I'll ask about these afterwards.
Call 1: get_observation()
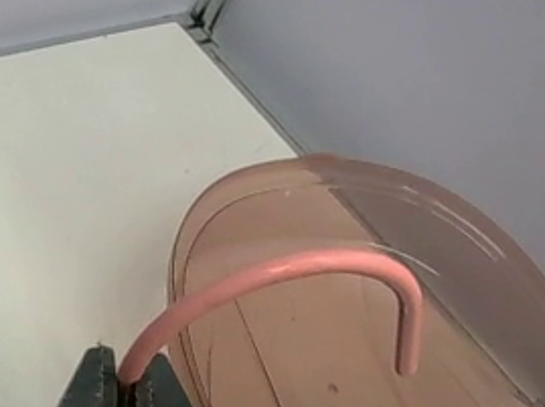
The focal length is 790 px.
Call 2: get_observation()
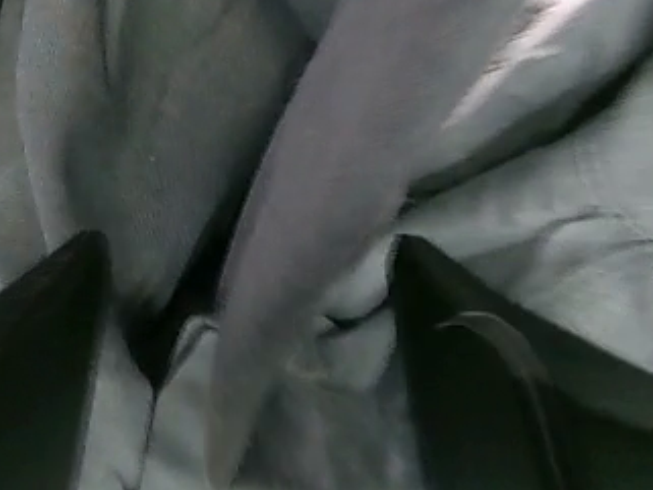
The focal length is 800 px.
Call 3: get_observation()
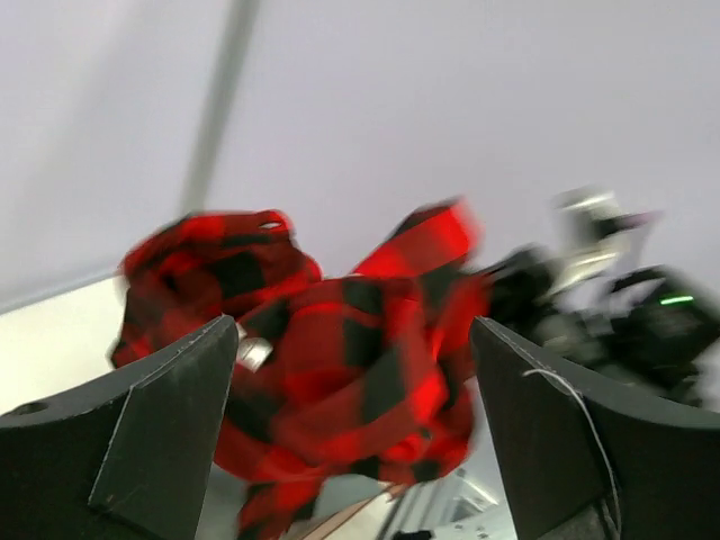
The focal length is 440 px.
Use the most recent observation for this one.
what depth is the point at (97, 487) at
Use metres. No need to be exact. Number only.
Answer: 0.07
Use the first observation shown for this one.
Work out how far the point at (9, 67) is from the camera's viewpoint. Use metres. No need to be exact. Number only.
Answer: 0.83
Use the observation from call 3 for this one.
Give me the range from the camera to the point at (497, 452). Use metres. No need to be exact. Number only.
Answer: 0.13
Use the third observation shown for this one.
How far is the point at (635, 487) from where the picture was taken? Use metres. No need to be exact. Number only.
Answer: 0.06
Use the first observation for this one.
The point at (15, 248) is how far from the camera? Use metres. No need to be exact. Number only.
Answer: 0.68
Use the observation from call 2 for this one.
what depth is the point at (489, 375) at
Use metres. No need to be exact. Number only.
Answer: 0.09
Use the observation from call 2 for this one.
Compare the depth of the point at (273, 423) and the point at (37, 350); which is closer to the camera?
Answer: point at (37, 350)
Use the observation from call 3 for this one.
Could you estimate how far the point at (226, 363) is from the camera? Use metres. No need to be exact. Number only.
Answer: 0.14
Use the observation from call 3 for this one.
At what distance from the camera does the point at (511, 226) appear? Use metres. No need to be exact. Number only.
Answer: 0.69
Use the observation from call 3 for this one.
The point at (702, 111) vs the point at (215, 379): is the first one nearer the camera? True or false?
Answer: False.
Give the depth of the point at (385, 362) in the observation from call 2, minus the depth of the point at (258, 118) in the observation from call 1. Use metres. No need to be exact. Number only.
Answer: -0.78
